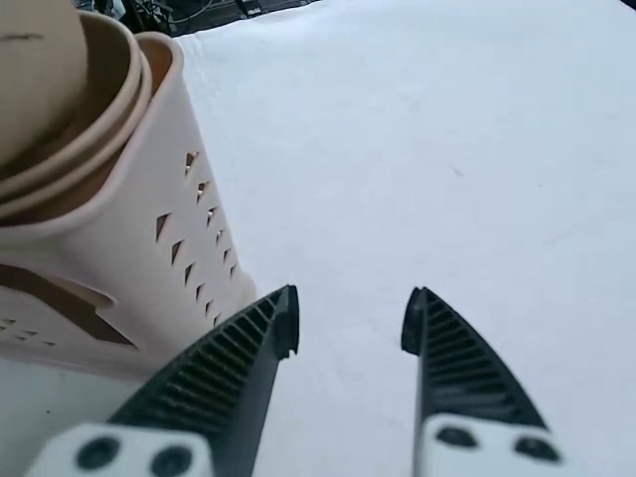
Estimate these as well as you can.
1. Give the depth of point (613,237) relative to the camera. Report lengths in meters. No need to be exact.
In this image, the depth of point (613,237) is roughly 0.27 m.
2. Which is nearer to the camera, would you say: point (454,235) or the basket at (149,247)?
Of point (454,235) and the basket at (149,247), nearest the camera position is the basket at (149,247).
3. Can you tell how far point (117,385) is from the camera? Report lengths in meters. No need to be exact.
Measured from the camera, point (117,385) is 0.24 m away.
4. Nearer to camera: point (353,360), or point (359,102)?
Of point (353,360) and point (359,102), the shallower in depth is point (353,360).
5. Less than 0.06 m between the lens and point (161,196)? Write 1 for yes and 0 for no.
0
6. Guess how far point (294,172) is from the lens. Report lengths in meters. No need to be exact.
The range from the camera to point (294,172) is 0.31 m.
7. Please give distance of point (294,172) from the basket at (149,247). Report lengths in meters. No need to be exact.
Point (294,172) and the basket at (149,247) are 0.18 m apart.
